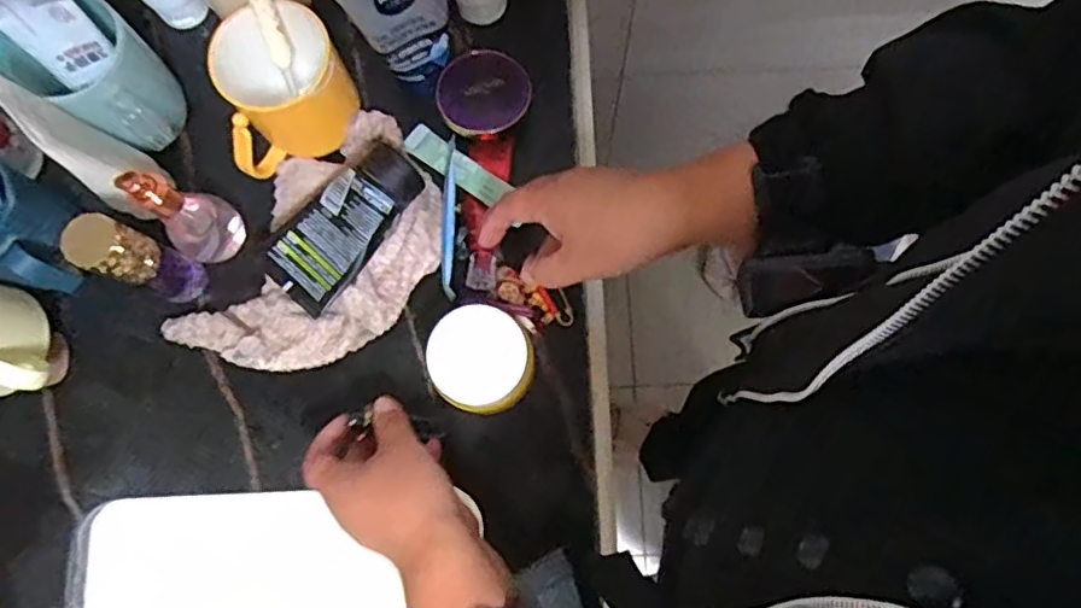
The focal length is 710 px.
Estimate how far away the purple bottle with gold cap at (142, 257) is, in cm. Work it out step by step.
Opposite edges: (61, 232), (207, 285)
Actual size parallel to the image plane ≈ 10.9 cm
Size in the image = √((207 - 61)² + (285 - 232)²) = 155 px
Depth = focal length × actual size / size in the image = 710 × 10.9 / 155 = 49.9 cm
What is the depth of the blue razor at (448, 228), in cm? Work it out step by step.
Opposite edges: (451, 137), (449, 300)
Actual size parallel to the image plane ≈ 12.5 cm
Size in the image = √((451 - 449)² + (300 - 137)²) = 163 px
Depth = focal length × actual size / size in the image = 710 × 12.5 / 163 = 54.4 cm
